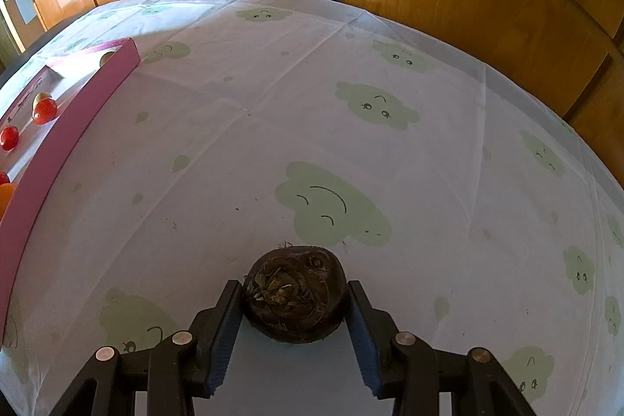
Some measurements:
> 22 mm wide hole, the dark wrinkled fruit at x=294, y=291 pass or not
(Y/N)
N
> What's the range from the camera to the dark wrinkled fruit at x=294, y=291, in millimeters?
102
